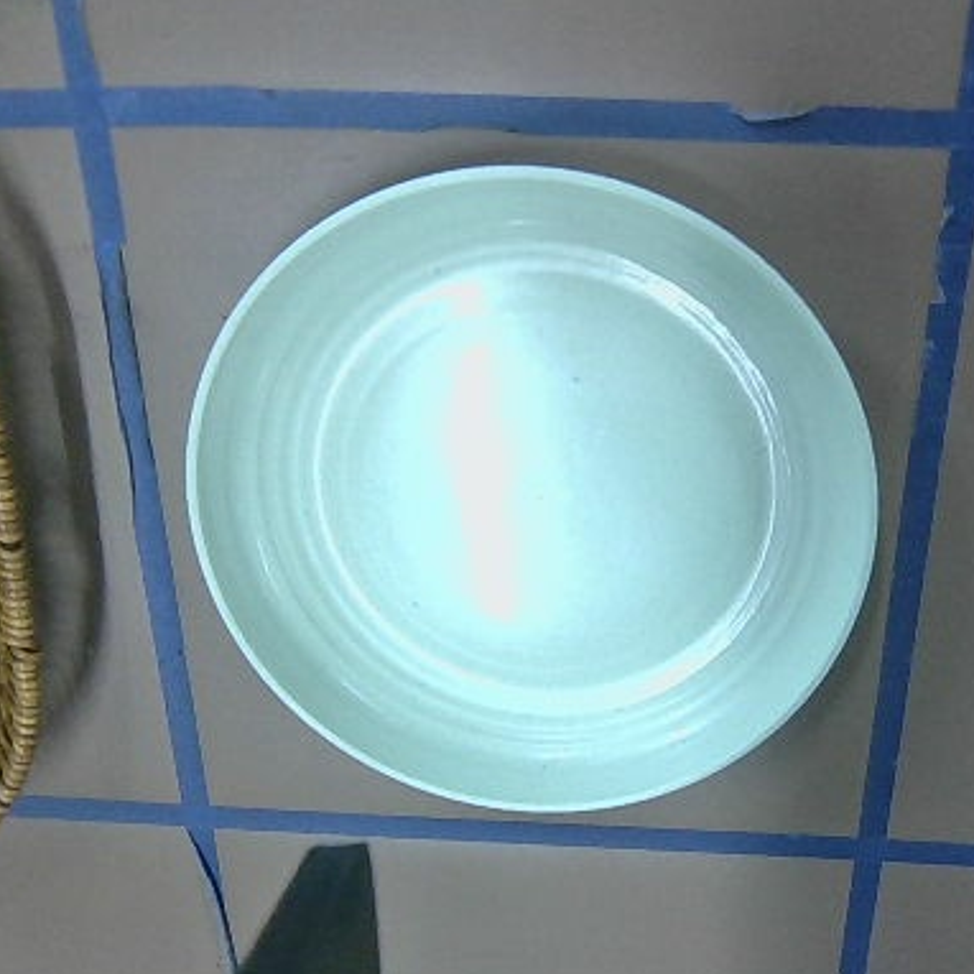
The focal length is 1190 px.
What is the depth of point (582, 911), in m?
0.433
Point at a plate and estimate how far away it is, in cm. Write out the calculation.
Pixel: (531, 460)
Opposite edges: (187, 488), (873, 488)
Apparent size = 873 - 187 = 686 px
True size ≈ 19.4 cm
Depth = focal length × true size / apparent size = 1190 × 19.4 / 686 = 33.7 cm
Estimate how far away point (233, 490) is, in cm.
34.9
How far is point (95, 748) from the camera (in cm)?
41.3
